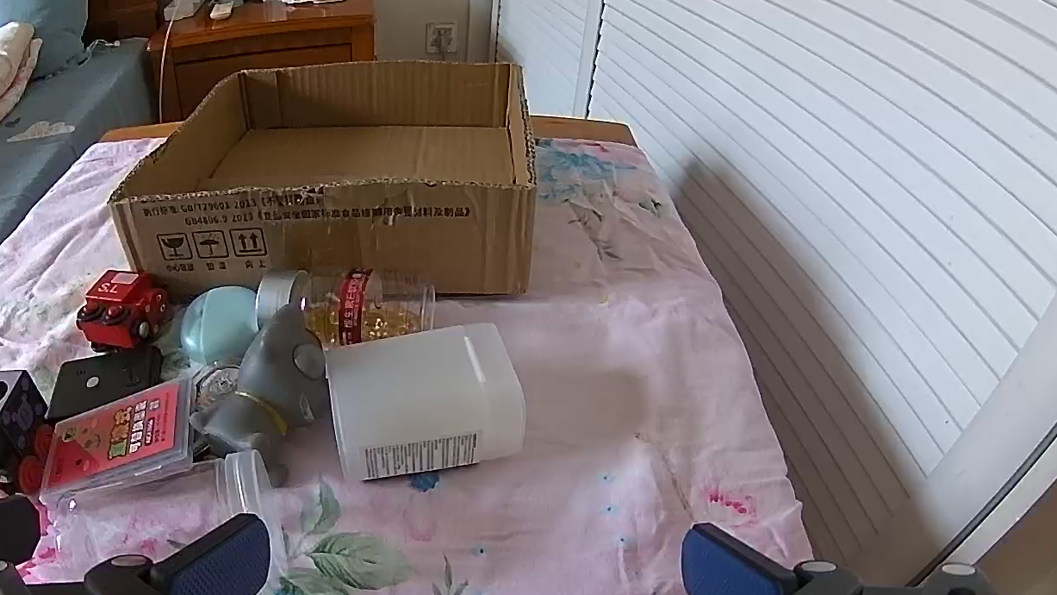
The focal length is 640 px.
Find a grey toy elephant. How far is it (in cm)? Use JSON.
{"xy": [282, 381], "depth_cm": 27.6}
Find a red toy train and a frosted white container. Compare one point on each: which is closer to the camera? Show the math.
Red toy train: pixel (123, 311), depth ≈ 32.8 cm
Frosted white container: pixel (439, 397), depth ≈ 27.5 cm
Comparison: 27.5 < 32.8
Answer: frosted white container
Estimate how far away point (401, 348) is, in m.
0.29
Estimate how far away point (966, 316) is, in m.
0.33
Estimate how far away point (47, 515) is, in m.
0.26
